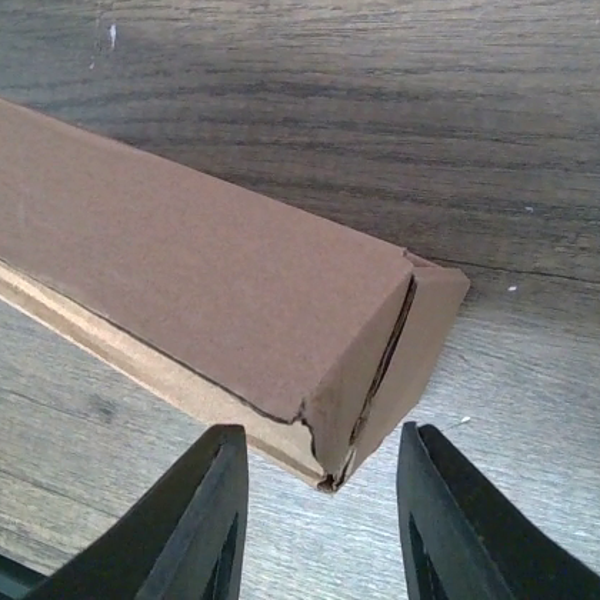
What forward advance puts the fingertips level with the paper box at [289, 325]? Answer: Roughly 1.0 cm ahead of the tips.
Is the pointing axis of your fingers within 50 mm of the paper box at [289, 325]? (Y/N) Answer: Y
